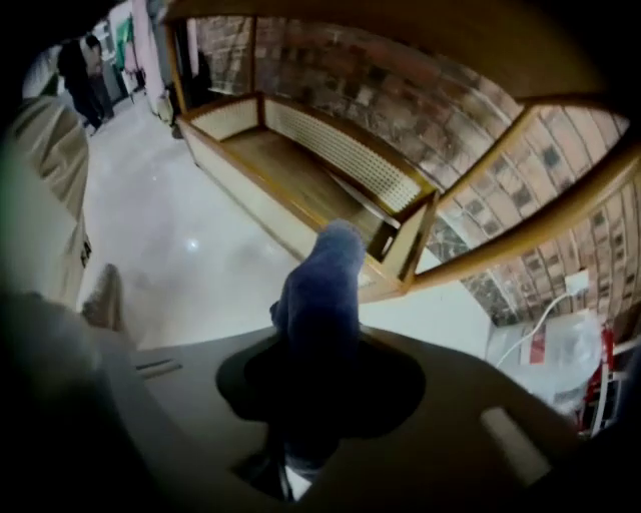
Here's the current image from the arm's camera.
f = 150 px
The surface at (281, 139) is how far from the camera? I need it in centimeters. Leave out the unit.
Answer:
45.4
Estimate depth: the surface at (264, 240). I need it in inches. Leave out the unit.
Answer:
14.7
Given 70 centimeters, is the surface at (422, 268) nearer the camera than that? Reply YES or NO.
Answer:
YES
